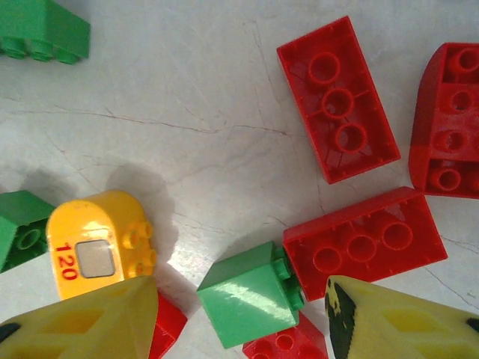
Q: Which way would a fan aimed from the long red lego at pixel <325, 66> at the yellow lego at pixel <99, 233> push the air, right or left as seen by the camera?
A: left
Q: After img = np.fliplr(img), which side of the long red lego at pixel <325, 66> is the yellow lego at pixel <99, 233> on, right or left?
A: right
